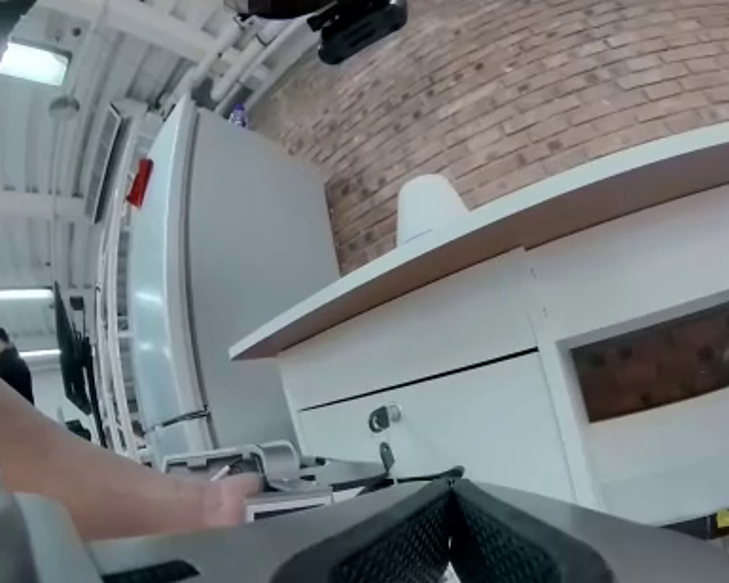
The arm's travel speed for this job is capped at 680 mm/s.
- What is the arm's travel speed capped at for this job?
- The arm's travel speed is capped at 680 mm/s.
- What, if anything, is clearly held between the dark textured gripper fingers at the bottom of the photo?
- Nothing is clearly held between the gripper fingers.
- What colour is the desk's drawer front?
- The drawer front is white.
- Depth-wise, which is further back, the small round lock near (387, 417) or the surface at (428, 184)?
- the surface at (428, 184)
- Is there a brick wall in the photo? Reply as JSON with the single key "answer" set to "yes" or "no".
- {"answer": "yes"}
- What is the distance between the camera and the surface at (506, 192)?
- approx. 28.2 inches
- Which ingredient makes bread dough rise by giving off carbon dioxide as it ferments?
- Yeast makes bread dough rise as it ferments.
